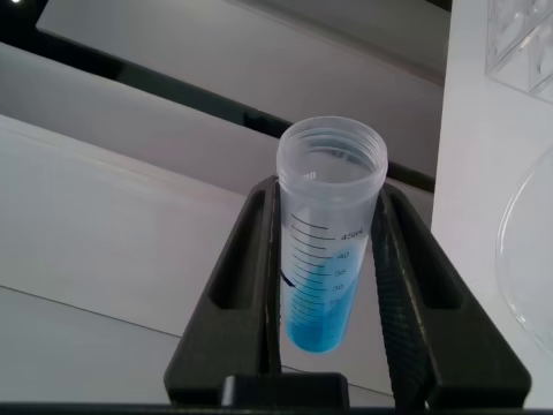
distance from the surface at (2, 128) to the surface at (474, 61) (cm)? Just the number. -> 93.0
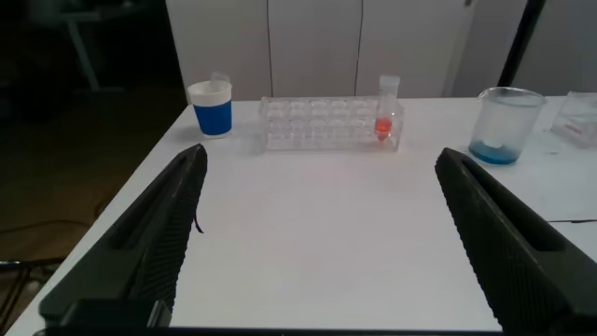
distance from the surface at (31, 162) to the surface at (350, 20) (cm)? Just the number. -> 219.5
